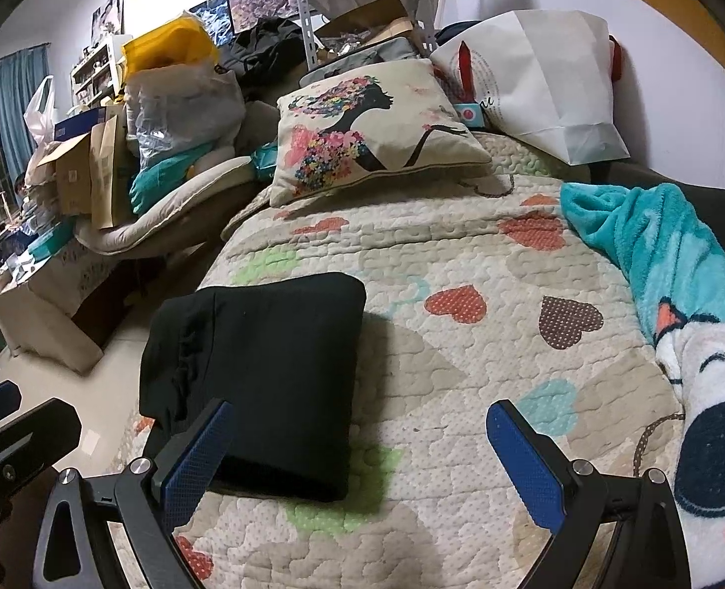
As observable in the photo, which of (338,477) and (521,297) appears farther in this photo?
(521,297)

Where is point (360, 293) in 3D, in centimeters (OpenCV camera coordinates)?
(-0.2, -0.1, 27.6)

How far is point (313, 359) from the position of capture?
20.5 centimetres

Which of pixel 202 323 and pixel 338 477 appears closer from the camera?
pixel 338 477

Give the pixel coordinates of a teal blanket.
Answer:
[674,278]

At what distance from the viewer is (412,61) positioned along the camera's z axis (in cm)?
54.7

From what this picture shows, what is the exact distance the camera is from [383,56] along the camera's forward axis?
2.210 feet

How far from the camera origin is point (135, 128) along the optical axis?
63.7 centimetres

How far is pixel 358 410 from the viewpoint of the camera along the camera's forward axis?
230 millimetres

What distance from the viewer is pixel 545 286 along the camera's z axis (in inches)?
11.78

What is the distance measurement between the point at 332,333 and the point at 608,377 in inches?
9.68

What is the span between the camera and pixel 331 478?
6.20 inches

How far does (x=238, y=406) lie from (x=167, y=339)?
0.106 m

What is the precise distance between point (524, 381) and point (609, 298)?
164mm

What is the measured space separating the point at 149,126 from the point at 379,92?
61.5 cm

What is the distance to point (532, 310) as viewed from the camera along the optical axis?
279 mm

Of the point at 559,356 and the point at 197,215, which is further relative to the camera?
the point at 197,215

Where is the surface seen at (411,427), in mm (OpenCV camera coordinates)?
(36, 98, 210)
